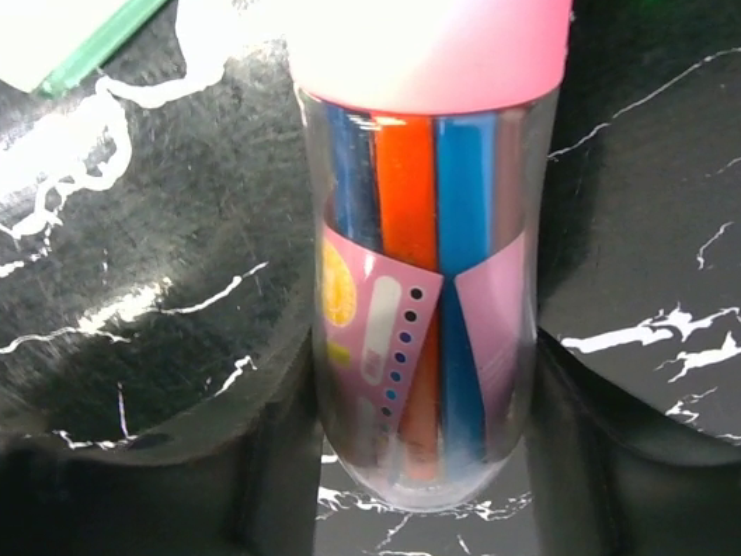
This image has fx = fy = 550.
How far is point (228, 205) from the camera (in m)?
0.135
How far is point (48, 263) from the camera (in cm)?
15.3
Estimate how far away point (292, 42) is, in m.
0.084
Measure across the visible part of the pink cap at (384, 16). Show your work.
Physical span ≈ 4.1 cm
Opposite edges: (286, 16), (567, 16)
Span in the image = 567 - 286 = 281 px
